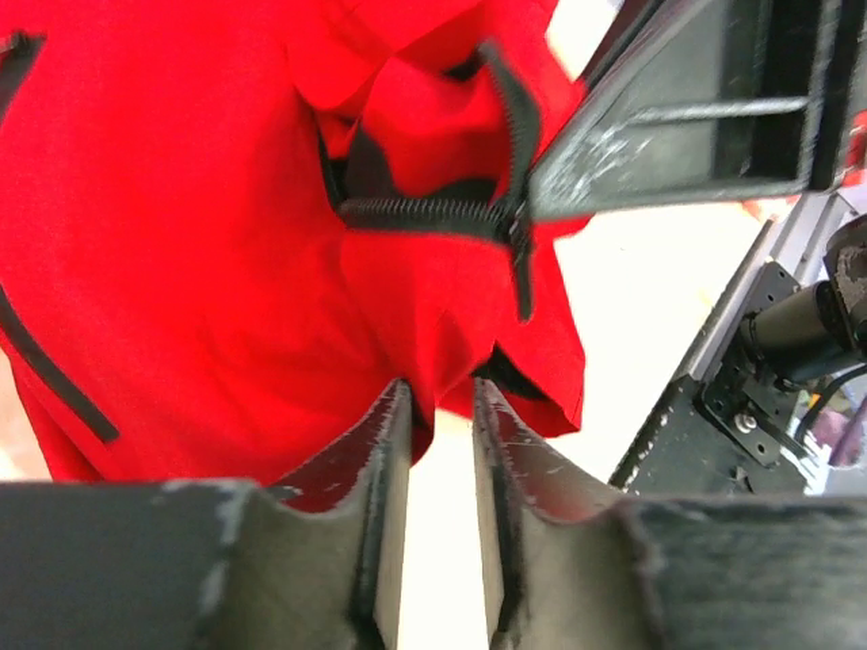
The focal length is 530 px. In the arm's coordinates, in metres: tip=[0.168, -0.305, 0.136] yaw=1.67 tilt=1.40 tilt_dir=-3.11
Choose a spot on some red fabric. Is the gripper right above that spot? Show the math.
Red fabric: pixel (182, 267)
Spot straight below the gripper: (443, 394)
Error right in the picture ≈ -0.087 m
Error up in the picture ≈ 0.069 m
Picture right, in the arm's axes = (cos(yaw), sin(yaw)) = (cos(1.67), sin(1.67)) = (-0.099, 0.995)
Picture up, in the arm's axes = (-sin(yaw), cos(yaw)) = (-0.995, -0.099)
Move = error right × picture right + error up × picture up = -0.087 × (-0.099, 0.995) + 0.069 × (-0.995, -0.099) = (-0.060, -0.093) m
New position = tip + move = (0.168, -0.305) + (-0.060, -0.093) = (0.108, -0.398) m
Length of the move = √((-0.060)² + (-0.093)²) = 0.111 m
Lined up (within 0.02 m)? 0.111 ≥ 0.02, so no
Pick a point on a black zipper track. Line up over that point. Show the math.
Black zipper track: pixel (29, 348)
Spot straight below the gripper: (443, 394)
Error right in the picture ≈ -0.124 m
Error up in the picture ≈ 0.023 m
Picture right, in the arm's axes = (cos(yaw), sin(yaw)) = (cos(1.67), sin(1.67)) = (-0.099, 0.995)
Picture up, in the arm's axes = (-sin(yaw), cos(yaw)) = (-0.995, -0.099)
Move = error right × picture right + error up × picture up = -0.124 × (-0.099, 0.995) + 0.023 × (-0.995, -0.099) = (-0.011, -0.126) m
New position = tip + move = (0.168, -0.305) + (-0.011, -0.126) = (0.157, -0.431) m
Length of the move = √((-0.011)² + (-0.126)²) = 0.126 m
Lined up before moving (within 0.02 m)? 0.126 ≥ 0.02, so no
